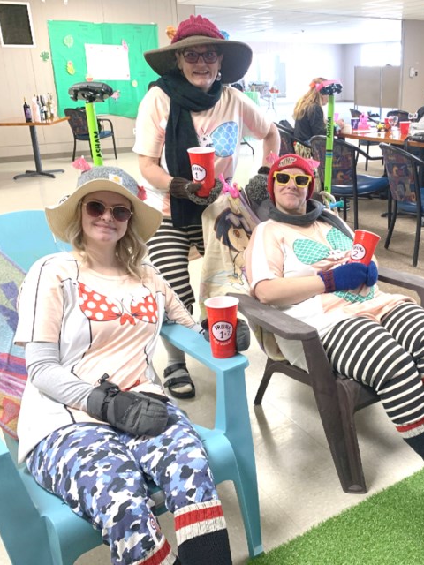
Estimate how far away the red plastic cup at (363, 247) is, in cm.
191.0
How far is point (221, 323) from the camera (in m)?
1.53
